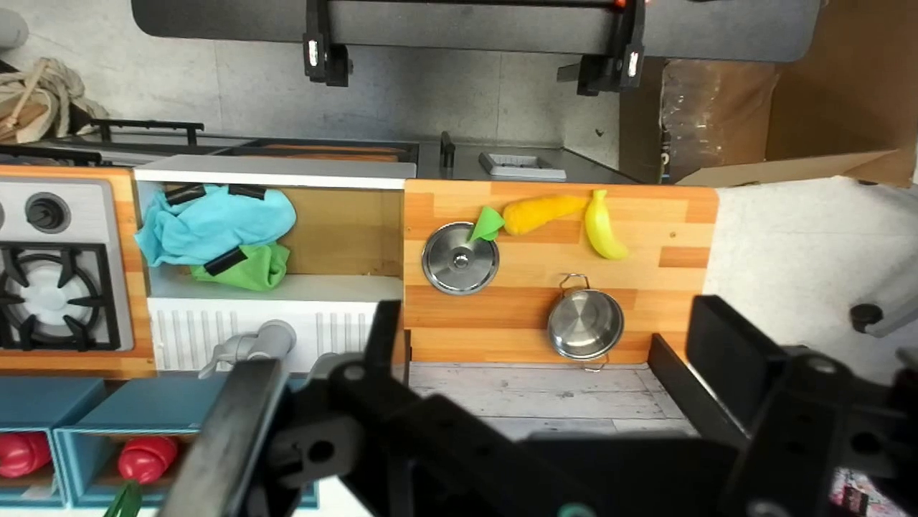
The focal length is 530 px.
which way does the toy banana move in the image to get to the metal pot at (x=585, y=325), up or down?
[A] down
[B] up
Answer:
[A]
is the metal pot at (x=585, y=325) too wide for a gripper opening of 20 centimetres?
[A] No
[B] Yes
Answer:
[A]
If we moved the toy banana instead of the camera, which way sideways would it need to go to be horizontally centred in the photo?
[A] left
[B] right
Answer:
[A]
